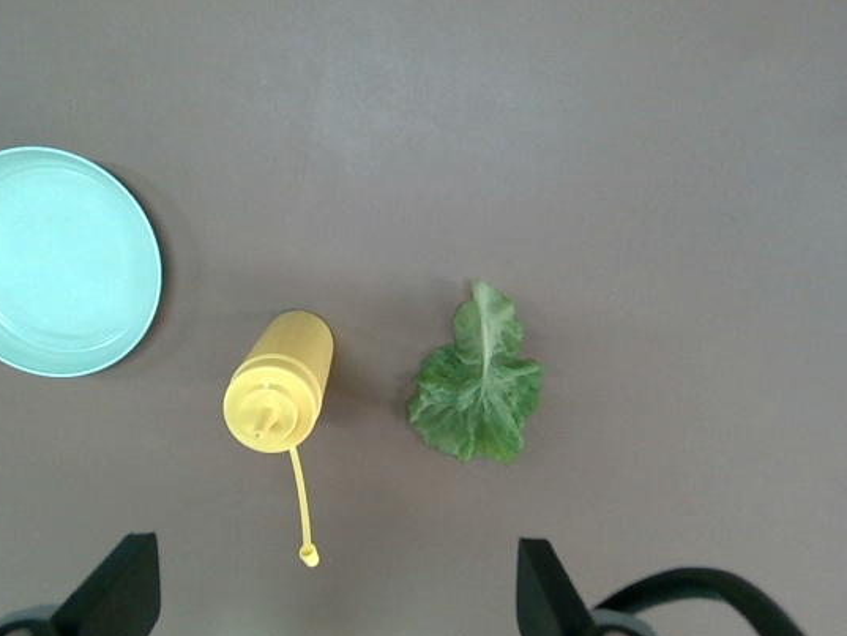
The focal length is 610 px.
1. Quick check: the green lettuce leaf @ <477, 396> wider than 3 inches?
yep
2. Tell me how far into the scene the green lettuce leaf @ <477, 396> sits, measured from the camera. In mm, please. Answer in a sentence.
The z-distance from the camera to the green lettuce leaf @ <477, 396> is 551 millimeters.
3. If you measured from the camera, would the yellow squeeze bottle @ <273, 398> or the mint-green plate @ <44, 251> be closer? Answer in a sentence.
The nearer to the camera, of the yellow squeeze bottle @ <273, 398> and the mint-green plate @ <44, 251>, is the yellow squeeze bottle.
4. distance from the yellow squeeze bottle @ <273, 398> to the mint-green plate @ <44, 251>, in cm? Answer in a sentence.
As the crow flies, the yellow squeeze bottle @ <273, 398> to the mint-green plate @ <44, 251> is 29.7 centimeters.
